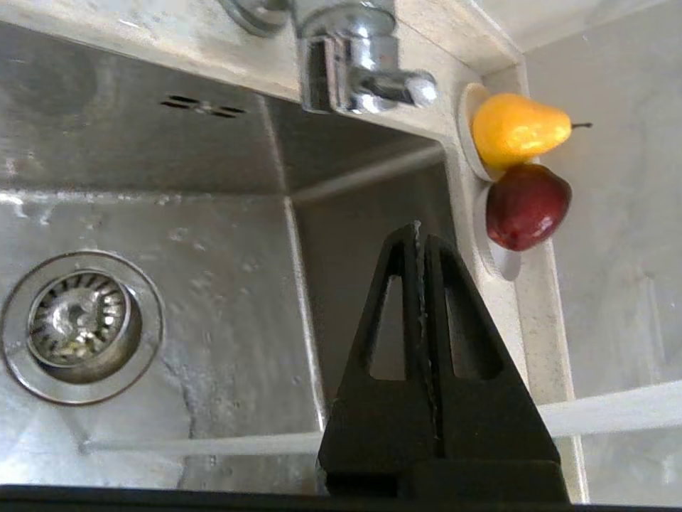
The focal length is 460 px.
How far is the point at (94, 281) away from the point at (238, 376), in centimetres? 16 cm
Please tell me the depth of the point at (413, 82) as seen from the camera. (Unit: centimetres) 19 cm
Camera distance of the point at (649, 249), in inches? 18 in
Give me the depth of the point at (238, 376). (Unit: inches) 18 in
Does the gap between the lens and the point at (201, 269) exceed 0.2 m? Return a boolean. True
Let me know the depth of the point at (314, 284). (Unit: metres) 0.53 m
